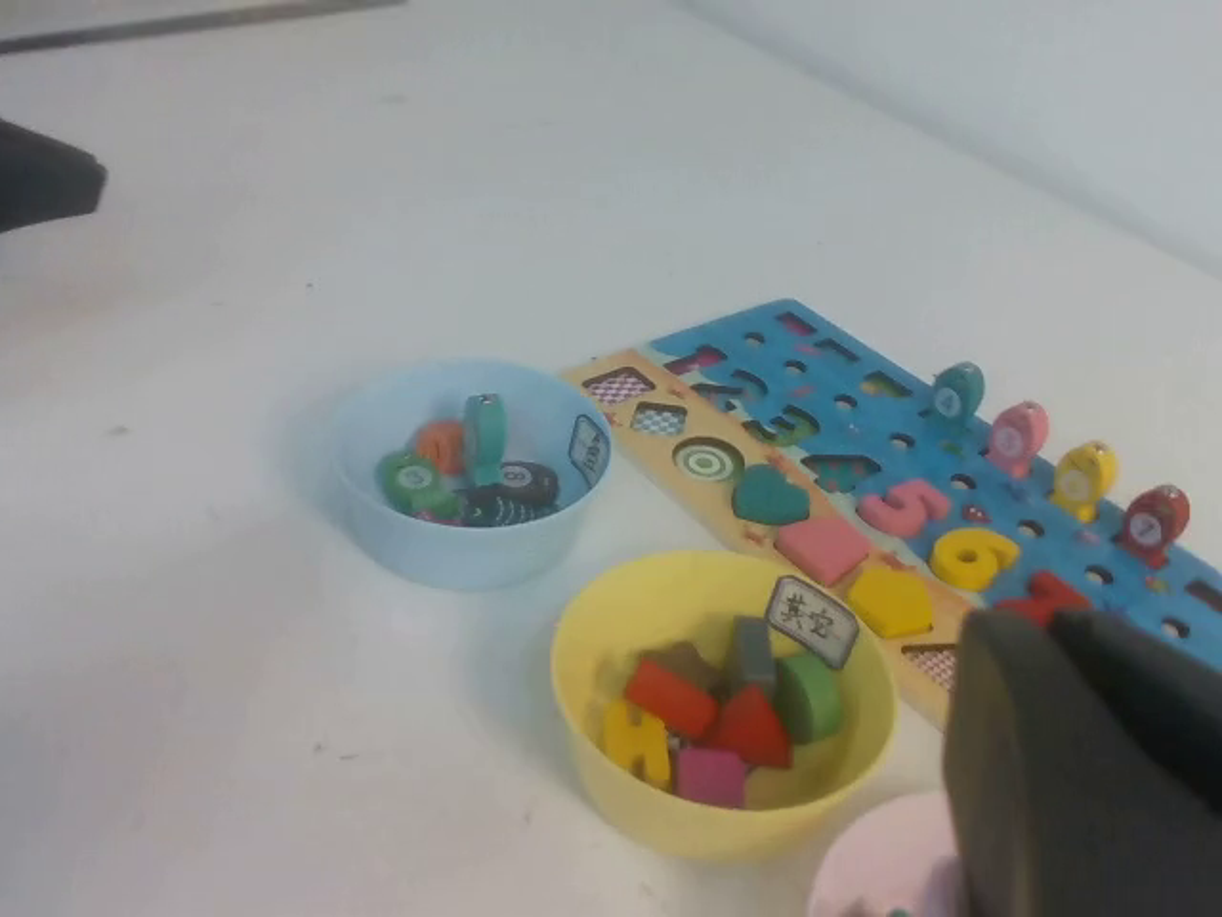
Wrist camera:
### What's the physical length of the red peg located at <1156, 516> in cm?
3.5 centimetres, roughly.

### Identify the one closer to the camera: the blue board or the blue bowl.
The blue bowl is nearer.

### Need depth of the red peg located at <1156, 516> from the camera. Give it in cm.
52.2 centimetres from the camera.

